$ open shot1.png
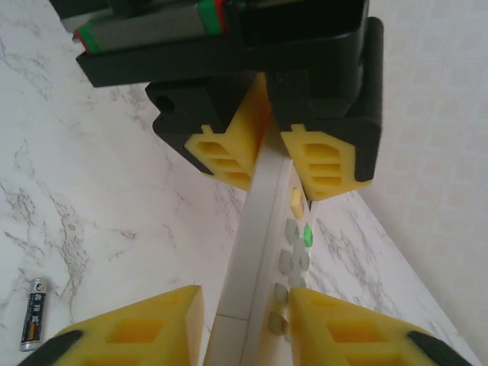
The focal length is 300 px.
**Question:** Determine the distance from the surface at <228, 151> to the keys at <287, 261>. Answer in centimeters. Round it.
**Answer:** 4 cm

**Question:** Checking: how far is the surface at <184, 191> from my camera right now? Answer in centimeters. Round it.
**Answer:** 32 cm

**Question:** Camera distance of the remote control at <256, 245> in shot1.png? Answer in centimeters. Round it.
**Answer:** 9 cm

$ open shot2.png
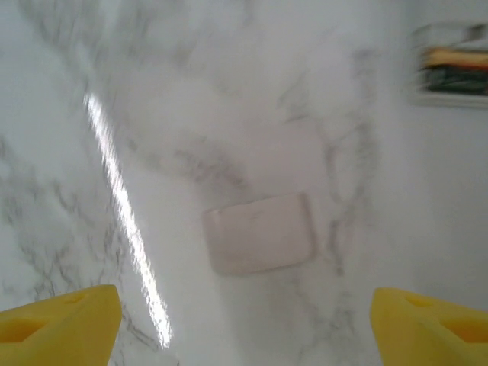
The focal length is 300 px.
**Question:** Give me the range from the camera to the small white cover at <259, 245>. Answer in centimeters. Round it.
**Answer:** 16 cm

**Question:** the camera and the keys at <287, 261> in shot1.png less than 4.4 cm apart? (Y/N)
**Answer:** N

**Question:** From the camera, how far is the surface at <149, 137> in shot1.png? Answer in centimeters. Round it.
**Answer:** 33 cm

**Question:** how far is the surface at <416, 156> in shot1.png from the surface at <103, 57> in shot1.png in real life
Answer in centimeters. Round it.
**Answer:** 54 cm

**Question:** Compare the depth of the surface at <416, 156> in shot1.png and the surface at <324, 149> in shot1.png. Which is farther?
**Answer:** The surface at <416, 156> in shot1.png

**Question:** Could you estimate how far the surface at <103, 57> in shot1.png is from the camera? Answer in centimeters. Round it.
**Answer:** 7 cm

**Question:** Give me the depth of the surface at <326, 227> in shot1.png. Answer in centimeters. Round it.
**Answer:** 44 cm

